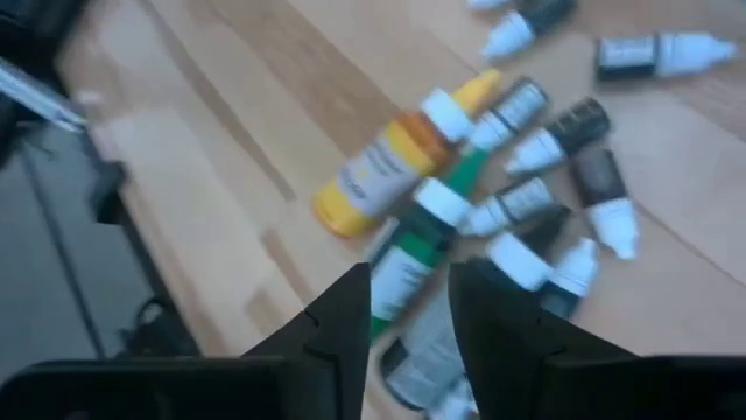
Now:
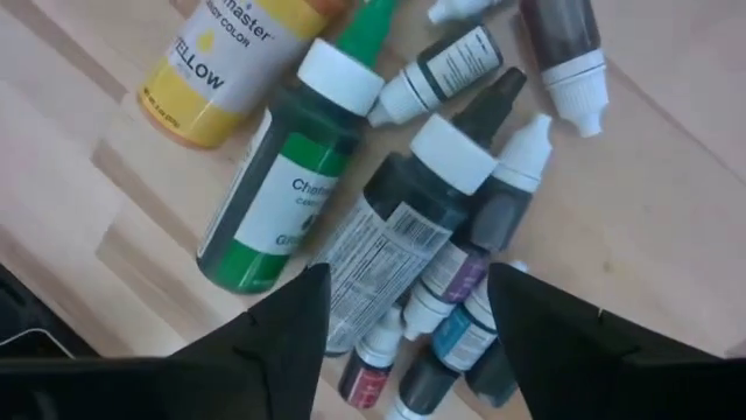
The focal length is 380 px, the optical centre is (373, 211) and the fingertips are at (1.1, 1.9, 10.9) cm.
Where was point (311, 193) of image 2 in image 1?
[414, 276]
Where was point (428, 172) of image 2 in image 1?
[500, 271]
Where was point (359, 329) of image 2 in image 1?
[434, 389]
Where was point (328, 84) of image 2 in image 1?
[433, 204]
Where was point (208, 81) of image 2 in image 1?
[358, 195]
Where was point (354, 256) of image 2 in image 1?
[440, 323]
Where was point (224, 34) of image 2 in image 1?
[373, 169]
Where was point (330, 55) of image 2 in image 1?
[436, 186]
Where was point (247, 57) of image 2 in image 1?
[384, 183]
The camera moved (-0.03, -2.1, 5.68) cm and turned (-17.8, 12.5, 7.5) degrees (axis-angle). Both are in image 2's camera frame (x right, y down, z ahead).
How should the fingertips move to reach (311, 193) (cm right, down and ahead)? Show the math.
Match in image 1: (414, 276)
Lens distortion: small
Without the rotation = (414, 276) rotated by (17.8, -12.5, -7.5) degrees = (331, 156)
Parallax in y = 156 - 193 = -37 px
Pixels from centre = 156 - 211 = -55 px
Depth = (focal length * move down - pixels from centre * move ahead) / parallax = (380 * (-2.1) - (-55) * 5.68) / (-37) = (-798 - (-312.4)) / (-37) = -485.6 / (-37) = 13.1 cm
Right of the camera = (x - centre x) * depth / focal length = (311 - 373) * 13.1 / 380 = -2.1 cm
Down from the camera = (y - centre y) * depth / focal length = (193 - 211) * 13.1 / 380 = -0.6 cm
Offset = (right, down, depth) - fingertips = (-2.1, -0.6, 13.1) - (1.1, 1.9, 10.9) = (-3.2, -2.5, 2.2) cm
Between the fingers? no
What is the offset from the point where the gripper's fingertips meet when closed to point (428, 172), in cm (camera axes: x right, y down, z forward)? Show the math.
Match in image 1: (500, 271)
Lens distortion: small
Without the rotation = (500, 271) rotated by (17.8, -12.5, -7.5) degrees = (412, 141)
Parallax in y = 141 - 172 = -31 px
Pixels from centre = 141 - 211 = -70 px
Depth = (focal length * move down - pixels from centre * move ahead) / parallax = (380 * (-2.1) - (-70) * 5.68) / (-31) = (-798 - (-397.6)) / (-31) = -400.4 / (-31) = 12.9 cm
Right of the camera = (x - centre x) * depth / focal length = (428 - 373) * 12.9 / 380 = 1.9 cm
Down from the camera = (y - centre y) * depth / focal length = (172 - 211) * 12.9 / 380 = -1.3 cm
Offset = (right, down, depth) - fingertips = (1.9, -1.3, 12.9) - (1.1, 1.9, 10.9) = (0.8, -3.2, 2.0) cm
Between the fingers? no
